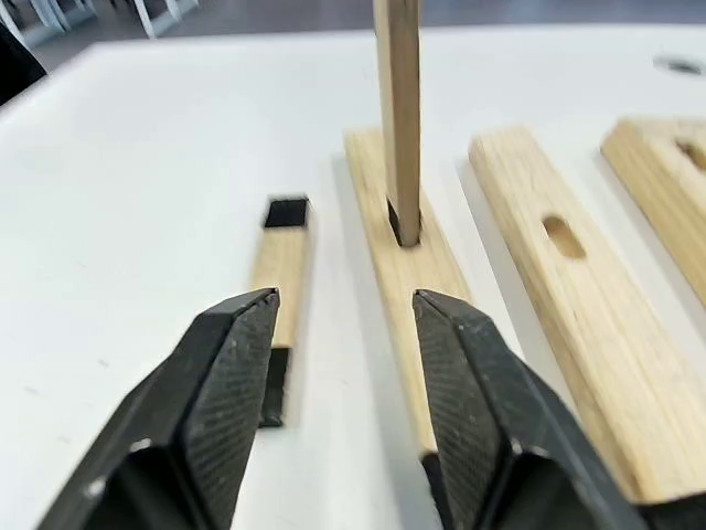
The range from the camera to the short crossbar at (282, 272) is 0.164 meters.
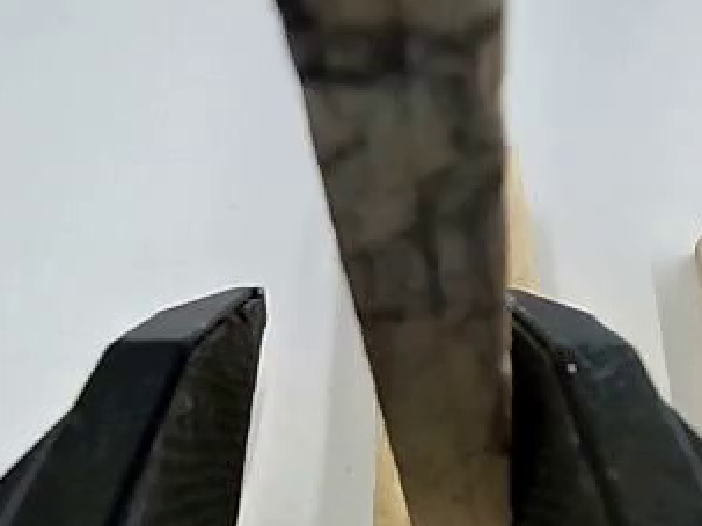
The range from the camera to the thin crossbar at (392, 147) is 0.051 meters.
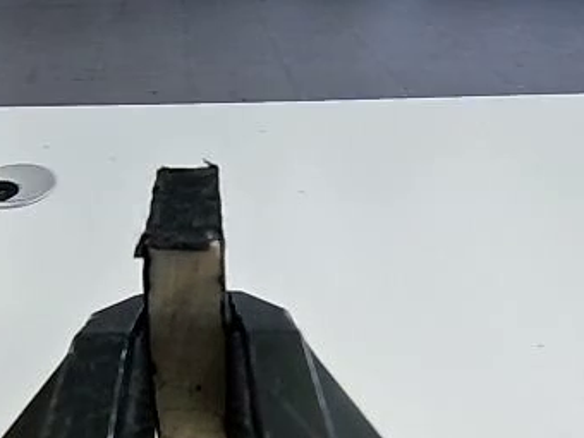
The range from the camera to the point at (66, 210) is 0.279 meters.
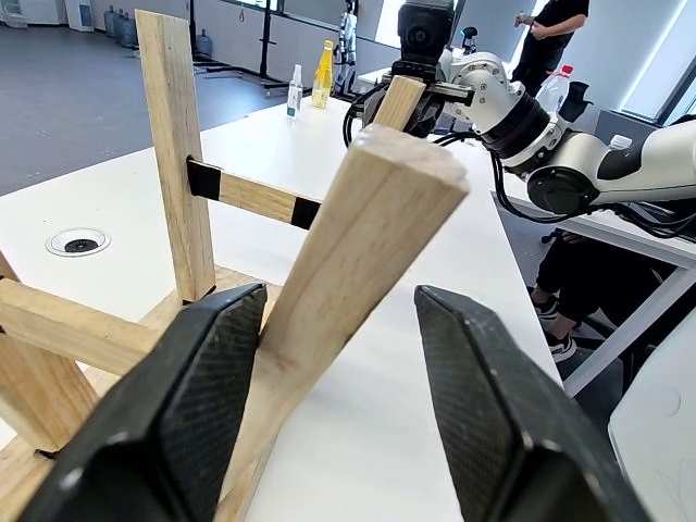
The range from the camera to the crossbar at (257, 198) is 0.211 meters.
